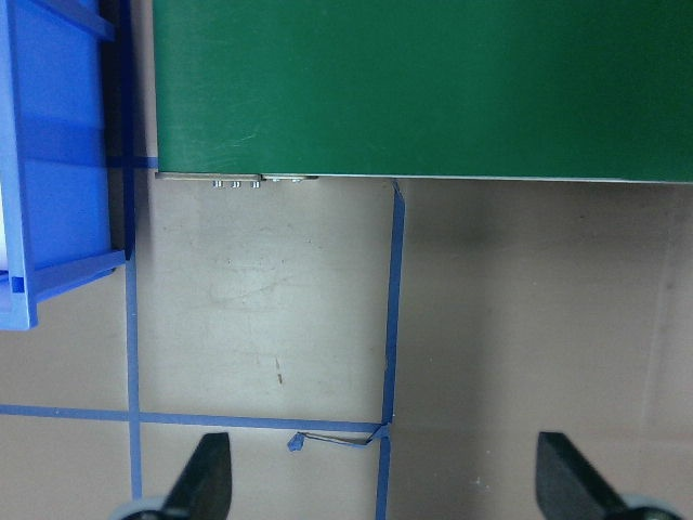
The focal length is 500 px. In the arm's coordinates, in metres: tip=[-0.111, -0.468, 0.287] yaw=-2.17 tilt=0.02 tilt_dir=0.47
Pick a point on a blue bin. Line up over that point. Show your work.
Blue bin: pixel (54, 181)
Going straight down, the gripper lands at: (370, 291)
Error right in the image ≈ -0.227 m
Error up in the image ≈ 0.099 m
Image right, in the arm's axes = (cos(yaw), sin(yaw)) = (cos(-2.17), sin(-2.17)) = (-0.564, -0.826)
Image up, in the arm's axes = (-sin(yaw), cos(yaw)) = (0.826, -0.564)
Move = error right * image right + error up * image up = -0.227 * (-0.564, -0.826) + 0.099 * (0.826, -0.564) = (0.210, 0.132) m
Goal = tip + move = (-0.111, -0.468) + (0.210, 0.132) = (0.099, -0.336) m
Length of the move = sqrt(0.210^2 + 0.132^2) = 0.248 m
Lined up already (within 0.02 m)? 0.248 >= 0.02, so no
